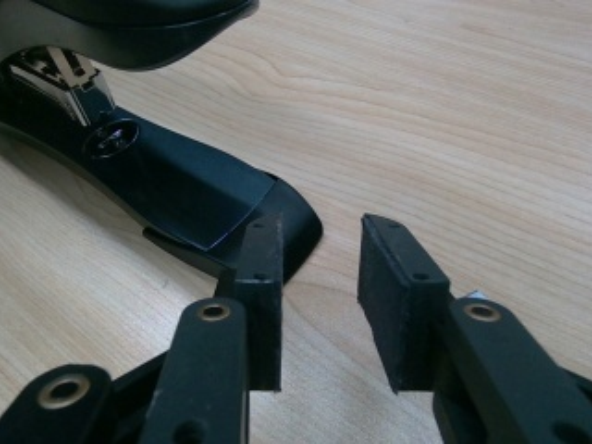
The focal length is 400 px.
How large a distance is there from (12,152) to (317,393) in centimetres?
19.9

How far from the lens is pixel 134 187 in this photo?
0.544 feet

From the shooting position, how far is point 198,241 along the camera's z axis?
0.482 ft

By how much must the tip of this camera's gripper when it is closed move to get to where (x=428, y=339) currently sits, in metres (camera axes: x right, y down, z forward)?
(0.018, 0.014, -0.037)

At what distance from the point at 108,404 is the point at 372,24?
0.279 meters

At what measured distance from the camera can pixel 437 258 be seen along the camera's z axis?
155mm

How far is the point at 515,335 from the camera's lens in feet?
0.211

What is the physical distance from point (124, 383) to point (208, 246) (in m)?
0.085

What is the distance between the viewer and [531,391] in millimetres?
52

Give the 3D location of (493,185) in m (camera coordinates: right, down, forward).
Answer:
(0.086, -0.016, 0.177)

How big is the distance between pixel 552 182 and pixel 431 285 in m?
0.138

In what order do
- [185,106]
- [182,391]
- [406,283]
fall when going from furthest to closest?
[185,106], [406,283], [182,391]

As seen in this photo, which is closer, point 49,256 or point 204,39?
point 204,39

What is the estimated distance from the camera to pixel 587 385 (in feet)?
0.204

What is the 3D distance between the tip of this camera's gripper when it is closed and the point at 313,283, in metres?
0.041

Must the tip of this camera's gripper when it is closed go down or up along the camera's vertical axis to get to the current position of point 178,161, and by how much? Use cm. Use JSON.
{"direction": "up", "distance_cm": 3.4}

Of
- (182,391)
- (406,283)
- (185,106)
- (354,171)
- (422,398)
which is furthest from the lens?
(185,106)

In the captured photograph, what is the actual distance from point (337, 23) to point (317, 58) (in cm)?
4.6

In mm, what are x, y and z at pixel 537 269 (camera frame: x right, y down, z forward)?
(90, 18, 150)

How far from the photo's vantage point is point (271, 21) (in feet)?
0.926

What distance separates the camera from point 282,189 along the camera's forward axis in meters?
0.161

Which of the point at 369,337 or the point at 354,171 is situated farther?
the point at 354,171

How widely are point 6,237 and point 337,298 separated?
0.480ft

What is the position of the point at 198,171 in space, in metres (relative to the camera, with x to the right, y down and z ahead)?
(-0.041, -0.021, 0.168)

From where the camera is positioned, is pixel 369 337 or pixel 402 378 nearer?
pixel 402 378

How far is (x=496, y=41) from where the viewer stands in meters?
0.249

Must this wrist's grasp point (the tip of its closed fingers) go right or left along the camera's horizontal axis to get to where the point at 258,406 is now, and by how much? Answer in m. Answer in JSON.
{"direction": "left", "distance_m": 0.018}
